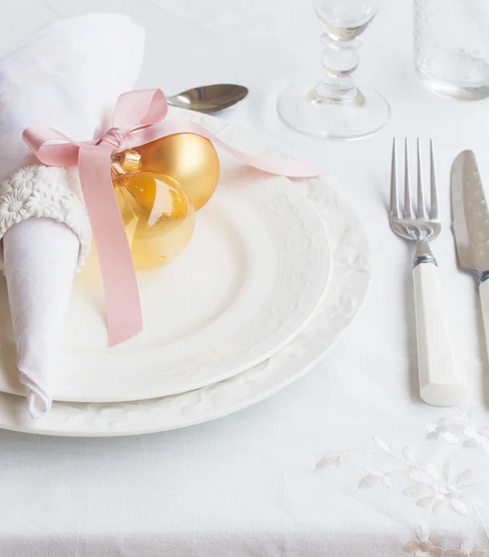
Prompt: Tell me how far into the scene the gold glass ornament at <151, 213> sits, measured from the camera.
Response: 53.6 centimetres

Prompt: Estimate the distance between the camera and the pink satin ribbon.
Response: 52.1 centimetres

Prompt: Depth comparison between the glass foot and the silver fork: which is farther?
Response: the glass foot

